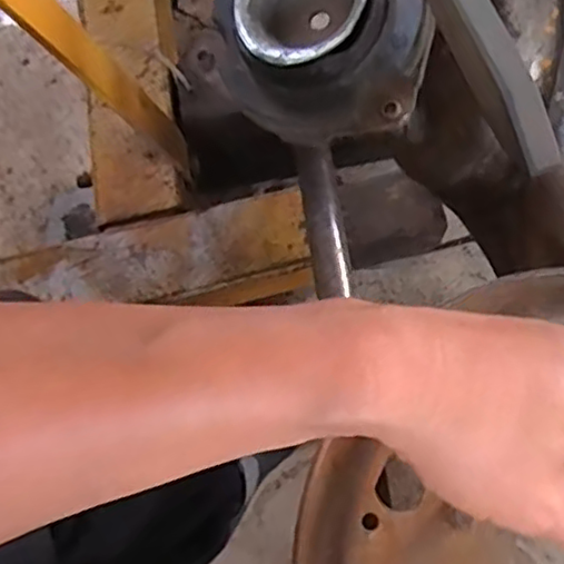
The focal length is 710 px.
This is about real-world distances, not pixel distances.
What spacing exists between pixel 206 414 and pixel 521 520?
109 millimetres

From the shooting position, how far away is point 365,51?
375mm

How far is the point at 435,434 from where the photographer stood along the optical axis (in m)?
0.220

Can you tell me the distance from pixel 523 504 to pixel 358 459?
144 millimetres

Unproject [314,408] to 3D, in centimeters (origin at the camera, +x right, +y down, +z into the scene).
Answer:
(1.0, 3.8, 21.9)

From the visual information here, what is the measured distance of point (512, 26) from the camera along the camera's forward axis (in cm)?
36.7

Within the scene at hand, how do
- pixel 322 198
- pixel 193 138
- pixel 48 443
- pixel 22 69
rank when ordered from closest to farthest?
pixel 48 443, pixel 322 198, pixel 193 138, pixel 22 69

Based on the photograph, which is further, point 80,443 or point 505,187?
point 505,187

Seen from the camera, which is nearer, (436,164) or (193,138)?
(436,164)

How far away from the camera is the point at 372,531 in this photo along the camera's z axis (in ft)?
1.170

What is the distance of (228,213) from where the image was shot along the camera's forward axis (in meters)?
0.607

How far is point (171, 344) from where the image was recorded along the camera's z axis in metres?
0.225

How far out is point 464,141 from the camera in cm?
42.2

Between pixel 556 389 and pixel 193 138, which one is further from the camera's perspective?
pixel 193 138

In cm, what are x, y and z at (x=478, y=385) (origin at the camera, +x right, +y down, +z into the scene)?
(6.3, 3.3, 22.2)

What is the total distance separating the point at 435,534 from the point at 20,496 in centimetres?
21.0

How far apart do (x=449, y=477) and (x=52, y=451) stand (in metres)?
0.122

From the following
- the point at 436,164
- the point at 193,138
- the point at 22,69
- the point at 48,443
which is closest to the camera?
the point at 48,443

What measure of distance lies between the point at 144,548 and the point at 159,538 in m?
0.012

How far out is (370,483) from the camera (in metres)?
0.362

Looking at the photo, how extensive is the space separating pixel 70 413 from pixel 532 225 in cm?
29.6

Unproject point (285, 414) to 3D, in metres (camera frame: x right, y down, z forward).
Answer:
(0.002, 0.040, 0.220)

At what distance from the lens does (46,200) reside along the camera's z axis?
2.583 feet
